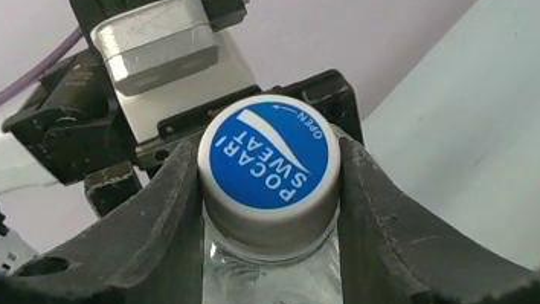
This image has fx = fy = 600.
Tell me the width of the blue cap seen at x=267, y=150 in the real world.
2.8 centimeters.

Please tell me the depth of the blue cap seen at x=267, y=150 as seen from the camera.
12.7 centimeters.

